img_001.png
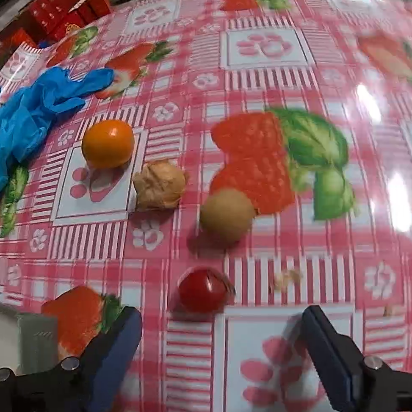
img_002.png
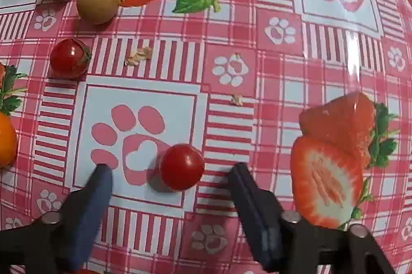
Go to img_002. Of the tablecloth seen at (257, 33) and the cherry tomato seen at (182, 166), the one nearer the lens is the cherry tomato.
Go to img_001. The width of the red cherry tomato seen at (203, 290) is 2.2 cm.
